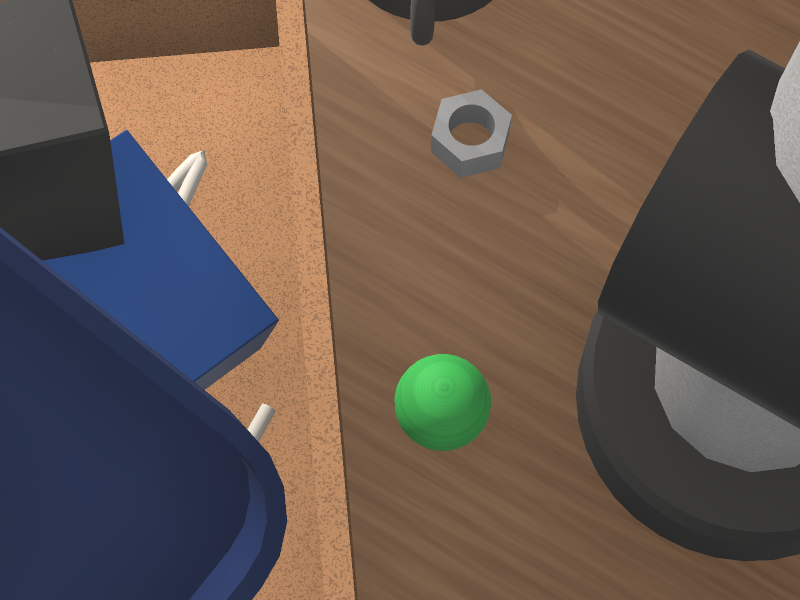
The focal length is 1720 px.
**Need depth of the nut at pixel (470,112) from the camera. No need to be exact.**
Around 77 cm.

**Tell me how much more distant pixel (415,554) is than pixel (640,313). No need to be exact.**
Around 13 cm.

**Give the depth of the ball at pixel (442,402) relative to the camera. No need to be exact.**
Around 69 cm.

**I need to know: is pixel (662,223) nearer the camera than pixel (662,378) is? Answer yes or no.**
Yes.

